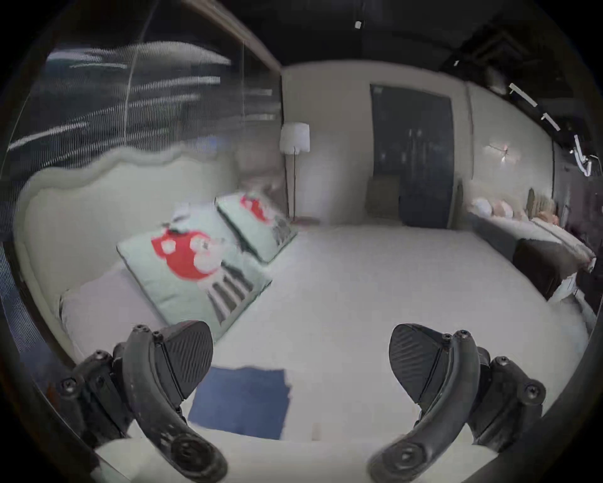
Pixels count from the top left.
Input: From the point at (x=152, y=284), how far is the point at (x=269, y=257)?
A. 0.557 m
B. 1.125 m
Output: A. 0.557 m
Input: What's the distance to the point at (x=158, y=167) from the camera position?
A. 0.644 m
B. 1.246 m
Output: A. 0.644 m
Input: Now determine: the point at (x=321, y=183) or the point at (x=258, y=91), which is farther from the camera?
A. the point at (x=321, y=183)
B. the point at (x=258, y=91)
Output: A. the point at (x=321, y=183)
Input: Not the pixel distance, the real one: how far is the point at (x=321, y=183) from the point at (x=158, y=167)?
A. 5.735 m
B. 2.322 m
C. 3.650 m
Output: B. 2.322 m
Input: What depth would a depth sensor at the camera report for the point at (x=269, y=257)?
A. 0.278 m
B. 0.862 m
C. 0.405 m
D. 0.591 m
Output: B. 0.862 m
